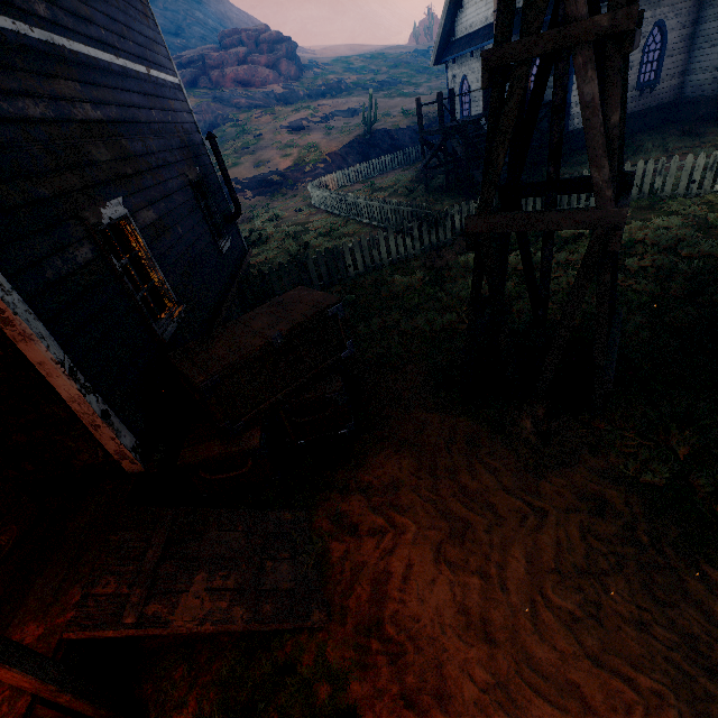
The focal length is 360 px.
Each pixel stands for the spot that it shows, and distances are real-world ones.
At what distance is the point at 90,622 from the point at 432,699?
2.61 m

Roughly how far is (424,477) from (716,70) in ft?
72.9

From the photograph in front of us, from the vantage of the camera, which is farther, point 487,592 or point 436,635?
point 487,592

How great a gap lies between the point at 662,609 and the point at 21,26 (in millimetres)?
7979

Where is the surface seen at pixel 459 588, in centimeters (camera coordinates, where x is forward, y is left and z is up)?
(308, -86, -197)

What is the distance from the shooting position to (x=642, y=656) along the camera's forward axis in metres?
2.62

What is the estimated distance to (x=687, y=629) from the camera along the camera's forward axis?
267 centimetres

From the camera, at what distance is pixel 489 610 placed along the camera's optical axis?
298cm

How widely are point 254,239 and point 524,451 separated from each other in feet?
48.6

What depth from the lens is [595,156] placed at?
3.09 m

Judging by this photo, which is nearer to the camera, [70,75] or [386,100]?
[70,75]

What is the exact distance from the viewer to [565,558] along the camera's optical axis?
320cm

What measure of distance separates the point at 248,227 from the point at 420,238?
10975 millimetres

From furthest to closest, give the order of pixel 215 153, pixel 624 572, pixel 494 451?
pixel 215 153 → pixel 494 451 → pixel 624 572

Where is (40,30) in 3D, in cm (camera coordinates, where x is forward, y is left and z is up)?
(397, 351, 363)

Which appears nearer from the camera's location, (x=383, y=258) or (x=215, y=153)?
(x=215, y=153)

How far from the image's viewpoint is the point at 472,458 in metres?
4.09

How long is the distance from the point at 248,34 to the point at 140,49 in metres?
51.1

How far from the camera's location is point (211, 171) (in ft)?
29.5

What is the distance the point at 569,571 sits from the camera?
123 inches

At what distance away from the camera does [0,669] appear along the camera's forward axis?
6.79 ft

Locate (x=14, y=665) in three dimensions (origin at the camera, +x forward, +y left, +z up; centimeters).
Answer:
(212, 203, -181)

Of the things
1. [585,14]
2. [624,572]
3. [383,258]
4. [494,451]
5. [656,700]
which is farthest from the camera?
[383,258]
